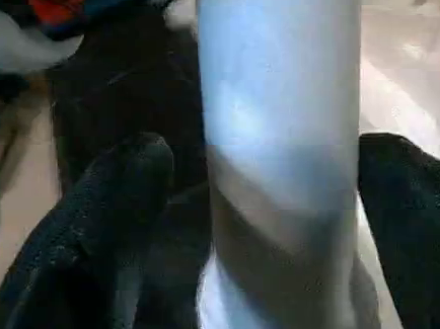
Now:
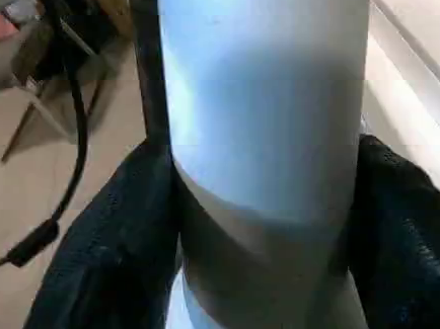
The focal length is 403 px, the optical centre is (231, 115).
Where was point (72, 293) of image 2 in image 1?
on the gripper
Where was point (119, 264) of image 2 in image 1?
on the gripper
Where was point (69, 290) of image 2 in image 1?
on the gripper
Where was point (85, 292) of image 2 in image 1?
on the gripper
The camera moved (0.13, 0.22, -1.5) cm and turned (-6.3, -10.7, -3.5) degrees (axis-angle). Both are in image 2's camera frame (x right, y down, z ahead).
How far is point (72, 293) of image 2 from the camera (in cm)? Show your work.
Same point in image 1: it moves with the camera, so can't triangulate
Depth: about 5.7 cm
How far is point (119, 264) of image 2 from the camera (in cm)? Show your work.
Same point in image 1: it moves with the camera, so can't triangulate
Depth: about 6.2 cm
